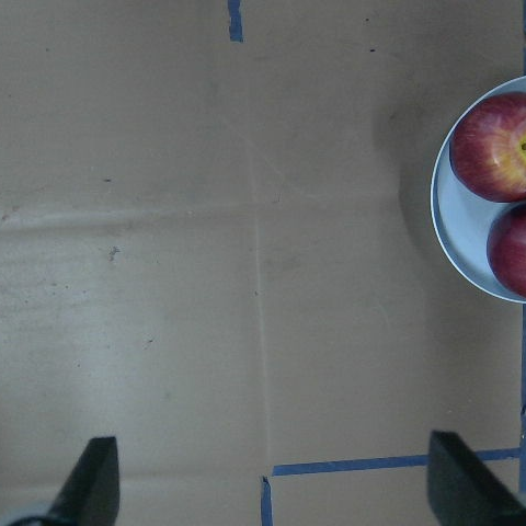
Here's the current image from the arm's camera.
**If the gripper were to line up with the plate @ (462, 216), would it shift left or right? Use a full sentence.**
Relative to my fingers, the plate is on my right.

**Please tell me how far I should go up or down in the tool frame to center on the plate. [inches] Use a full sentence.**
In the eye-in-hand camera, the up/down gap between the gripper's aim and the plate is 2.6 inches up.

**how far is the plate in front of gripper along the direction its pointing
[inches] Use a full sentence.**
Projected onto the approach axis, the distance from the fingertips to the plate comes to 10.6 inches.

